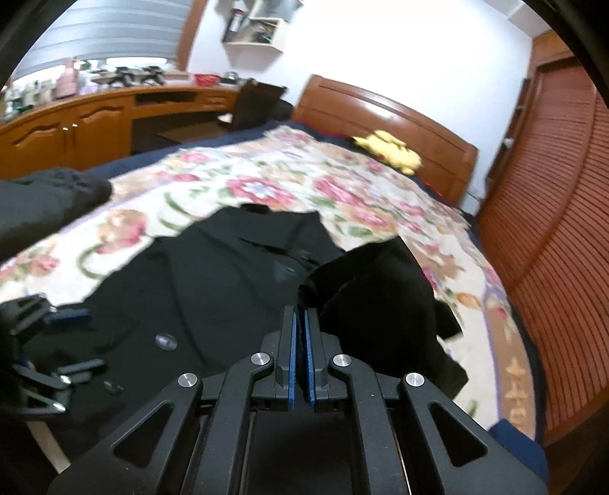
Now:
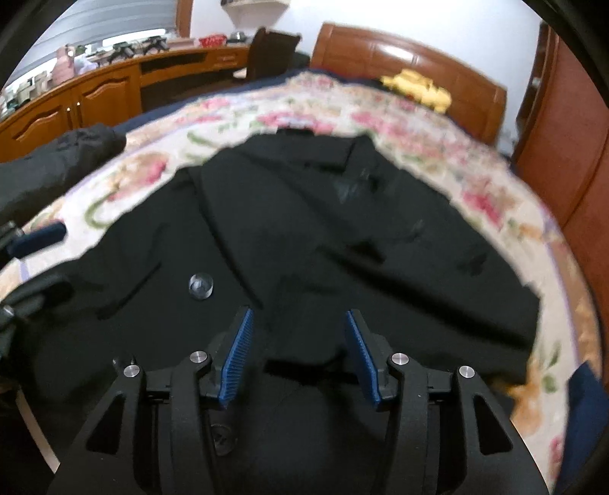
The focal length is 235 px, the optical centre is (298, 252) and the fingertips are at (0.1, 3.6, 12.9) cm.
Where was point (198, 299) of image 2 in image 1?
[165, 350]
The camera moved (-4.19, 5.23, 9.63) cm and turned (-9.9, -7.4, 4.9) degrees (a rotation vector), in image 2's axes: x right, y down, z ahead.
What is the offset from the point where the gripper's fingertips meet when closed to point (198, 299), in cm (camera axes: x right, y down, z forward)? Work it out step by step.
Match in image 1: (165, 350)
Lens distortion: too large to triangulate
Depth ≈ 18.8 cm
Right of the camera ≈ -8.6 cm
Down from the camera ≈ 4.1 cm
From the fingertips = (right, down, depth) − fingertips = (-8.6, 4.1, 18.8) − (0.1, 3.6, 12.9) = (-8.7, 0.5, 5.9) cm
Is that point where the fingertips would close? no
